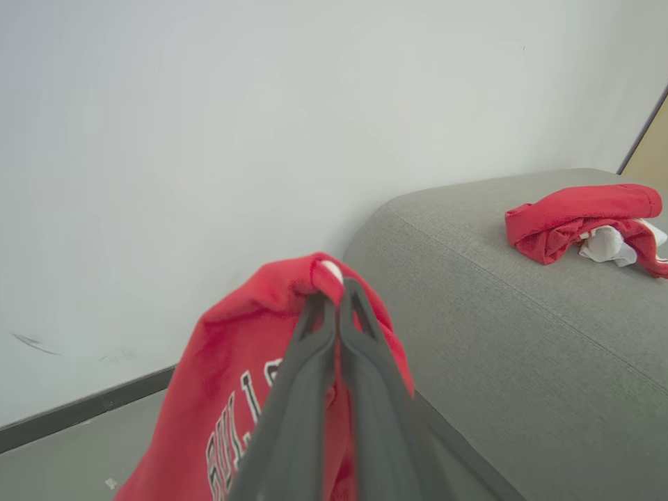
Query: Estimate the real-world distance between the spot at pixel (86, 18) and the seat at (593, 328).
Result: 549 mm or so.
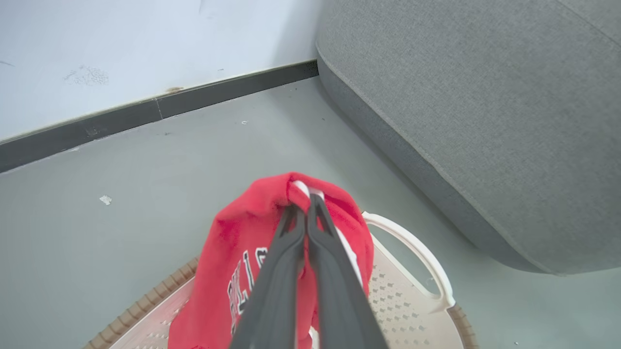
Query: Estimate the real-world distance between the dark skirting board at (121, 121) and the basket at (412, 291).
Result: 461 mm or so.
